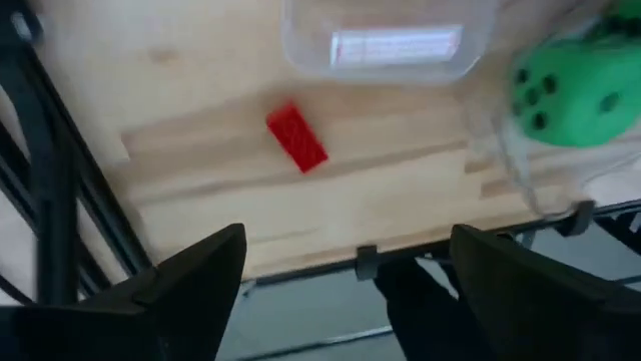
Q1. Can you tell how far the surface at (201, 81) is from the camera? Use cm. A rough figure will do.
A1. 28 centimeters

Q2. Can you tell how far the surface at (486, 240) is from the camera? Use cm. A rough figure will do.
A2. 9 centimeters

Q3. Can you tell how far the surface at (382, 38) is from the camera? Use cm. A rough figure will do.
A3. 22 centimeters

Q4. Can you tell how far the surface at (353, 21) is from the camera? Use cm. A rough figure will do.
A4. 28 centimeters

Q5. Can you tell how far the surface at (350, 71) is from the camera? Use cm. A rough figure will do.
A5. 30 centimeters

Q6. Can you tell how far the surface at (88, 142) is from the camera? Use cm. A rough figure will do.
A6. 29 centimeters

